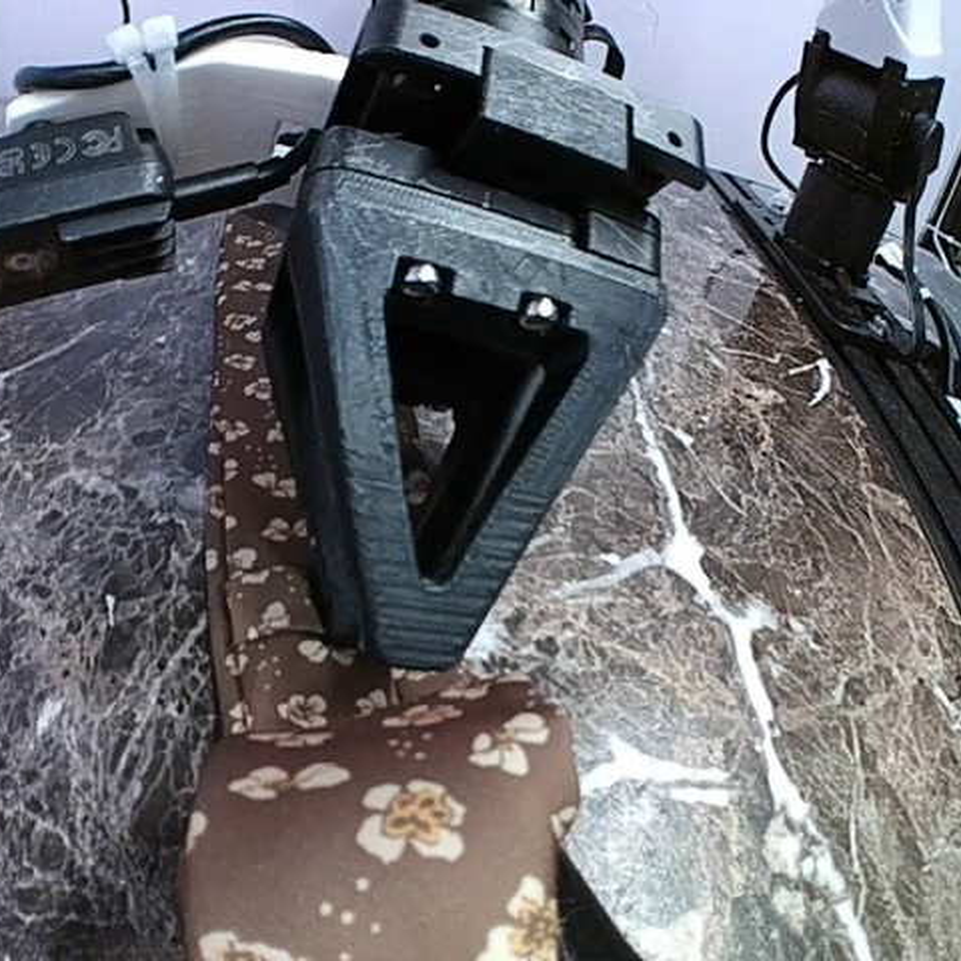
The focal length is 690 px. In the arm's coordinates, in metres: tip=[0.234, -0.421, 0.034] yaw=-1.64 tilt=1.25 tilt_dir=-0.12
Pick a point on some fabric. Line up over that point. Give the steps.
Fabric: pixel (385, 811)
Spot straight below the gripper: (418, 847)
Gap right in the image ~ -0.008 m
Gap up in the image ~ -0.008 m, after correcting for the viewing angle (in raw pixels, the point is above the landing spot)
Image right, in the arm's axes = (cos(yaw), sin(yaw)) = (cos(-1.64), sin(-1.64)) = (-0.069, -0.998)
Image up, in the arm's axes = (-sin(yaw), cos(yaw)) = (0.998, -0.069)
Move = gap right * image right + gap up * image up = -0.008 * (-0.069, -0.998) + (-0.008) * (0.998, -0.069) = (-0.007, 0.009) m
Goal = tip + move = (0.234, -0.421) + (-0.007, 0.009) = (0.227, -0.412) m
Length of the move = sqrt((-0.007)**2 + 0.009**2) = 0.011 m
Lined up to begin with (within 0.02 m)? 0.011 < 0.02, so yes
